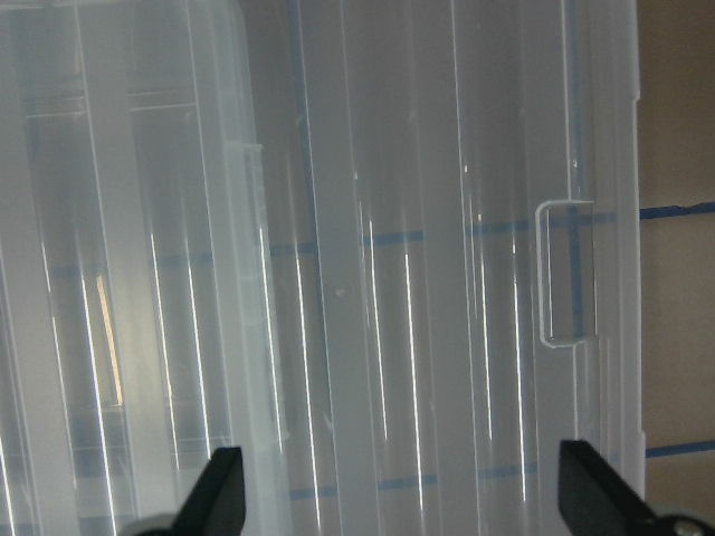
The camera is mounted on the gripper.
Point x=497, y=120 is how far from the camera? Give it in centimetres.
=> 47.8 centimetres
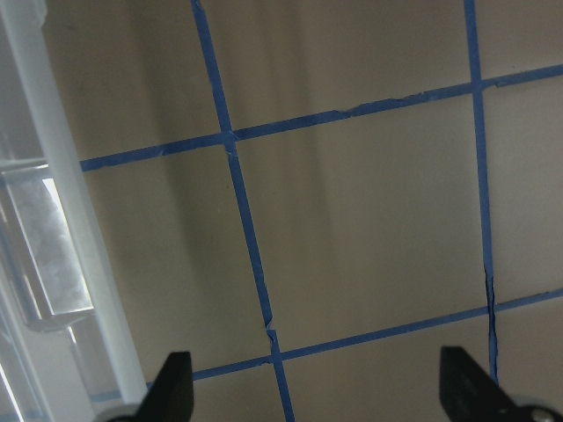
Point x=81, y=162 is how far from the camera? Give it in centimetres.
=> 37.0 centimetres
